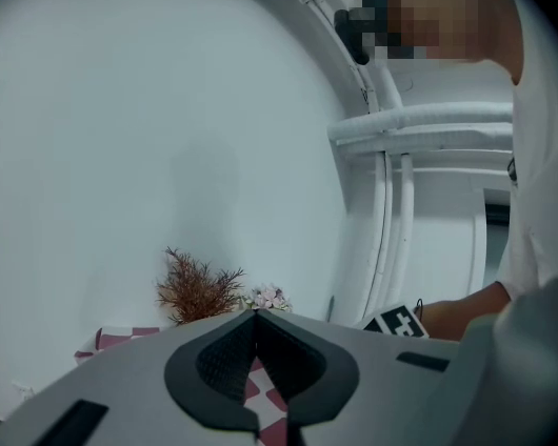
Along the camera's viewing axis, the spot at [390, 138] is 0.987 metres out.
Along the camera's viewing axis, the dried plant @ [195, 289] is 0.382 metres out.
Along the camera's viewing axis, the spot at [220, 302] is 0.406 metres out.
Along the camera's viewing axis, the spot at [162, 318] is 0.360 metres out.
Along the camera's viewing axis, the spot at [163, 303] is 0.366 metres out.
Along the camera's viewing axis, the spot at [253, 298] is 0.554 metres out.
